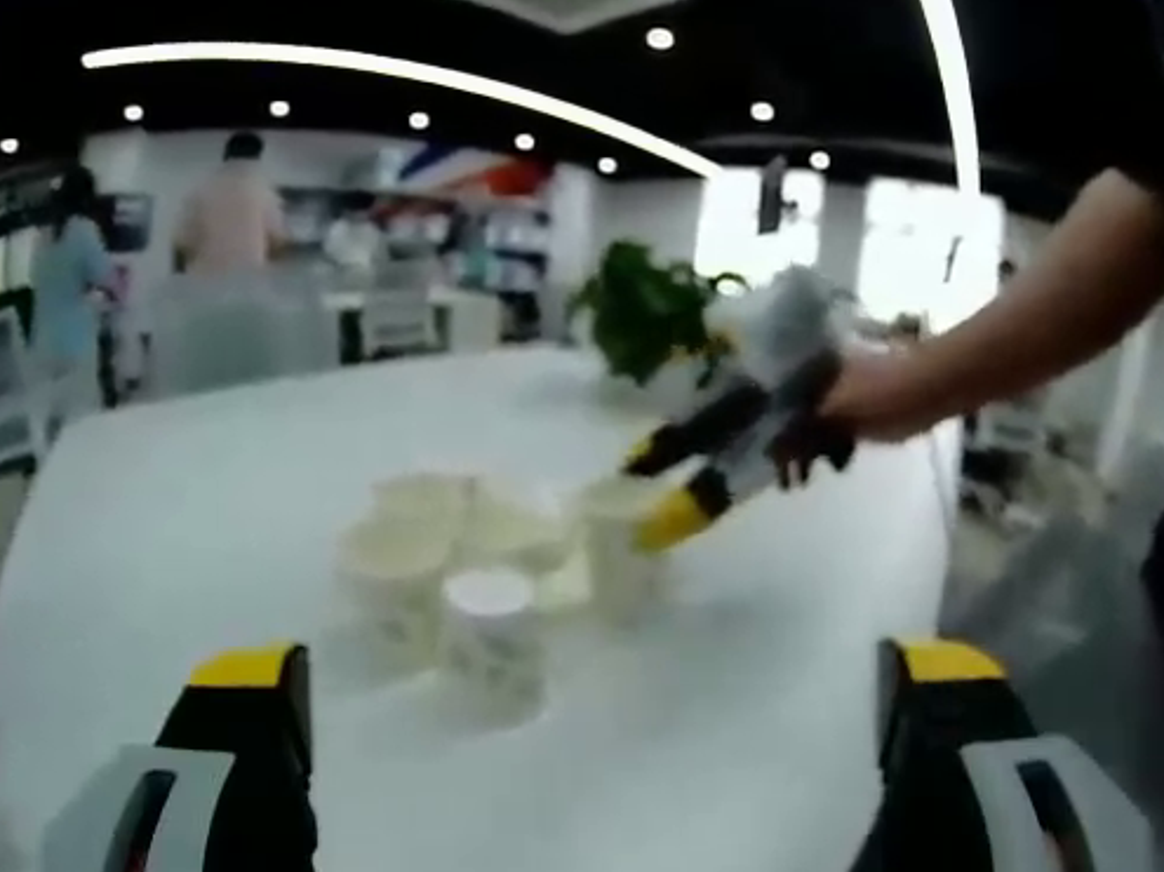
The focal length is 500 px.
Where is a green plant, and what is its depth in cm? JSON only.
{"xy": [647, 304], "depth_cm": 80.6}
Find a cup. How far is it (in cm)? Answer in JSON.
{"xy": [490, 645], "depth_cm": 24.8}
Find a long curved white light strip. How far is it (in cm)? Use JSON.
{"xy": [344, 62], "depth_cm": 252.0}
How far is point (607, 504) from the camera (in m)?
0.334
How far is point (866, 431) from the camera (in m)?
0.278
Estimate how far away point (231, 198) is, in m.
1.742
